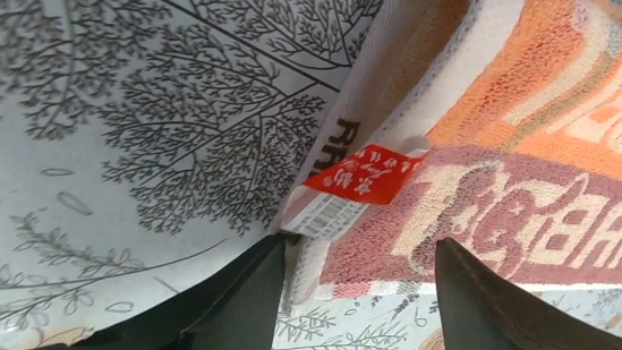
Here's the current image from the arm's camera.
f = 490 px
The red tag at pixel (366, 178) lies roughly 3.2 centimeters from the fingertips.
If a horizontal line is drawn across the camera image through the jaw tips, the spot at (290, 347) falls below it.
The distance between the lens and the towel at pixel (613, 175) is 21.9 centimeters.
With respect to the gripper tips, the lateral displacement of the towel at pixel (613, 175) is 11.4 centimeters right.
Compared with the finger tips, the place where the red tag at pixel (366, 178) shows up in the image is higher.
